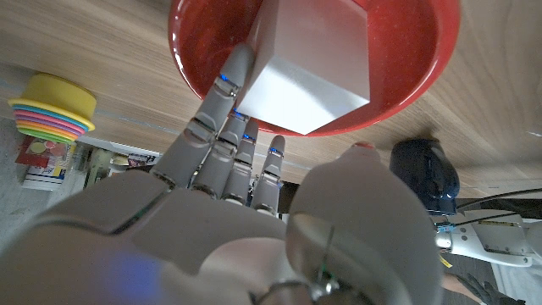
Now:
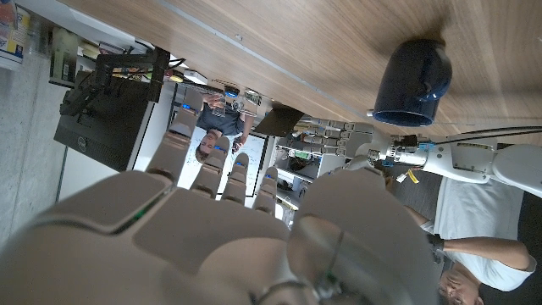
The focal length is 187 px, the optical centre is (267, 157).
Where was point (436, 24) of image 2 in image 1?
[425, 131]
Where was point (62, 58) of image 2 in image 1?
[96, 172]
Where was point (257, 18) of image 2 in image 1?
[266, 137]
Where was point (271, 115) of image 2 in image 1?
[283, 191]
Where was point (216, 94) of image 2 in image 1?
hidden
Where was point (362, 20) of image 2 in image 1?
[358, 133]
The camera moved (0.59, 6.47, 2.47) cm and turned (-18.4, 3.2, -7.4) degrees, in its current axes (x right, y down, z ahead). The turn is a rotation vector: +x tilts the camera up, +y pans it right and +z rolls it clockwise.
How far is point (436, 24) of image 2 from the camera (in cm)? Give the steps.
In image 1: (425, 131)
Lens distortion: small, but non-square pixels can throw off triangulation
Estimated depth ~ 24.3 cm
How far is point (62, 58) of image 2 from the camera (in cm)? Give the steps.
In image 1: (96, 172)
Lens distortion: small, but non-square pixels can throw off triangulation
Estimated depth ~ 79.4 cm
